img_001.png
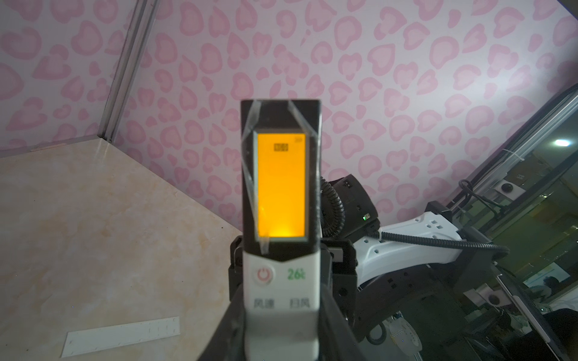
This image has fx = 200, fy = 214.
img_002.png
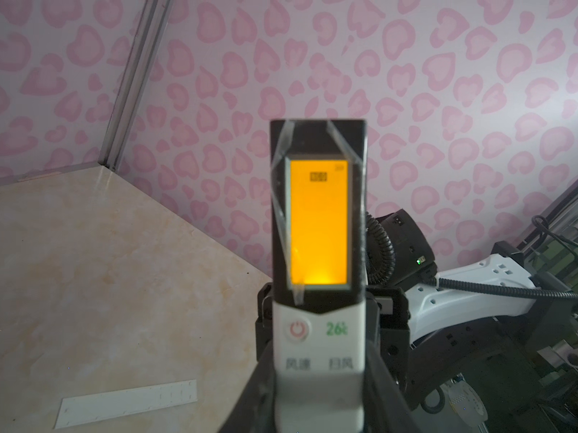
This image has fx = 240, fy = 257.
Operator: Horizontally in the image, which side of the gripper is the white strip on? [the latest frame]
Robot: Left.
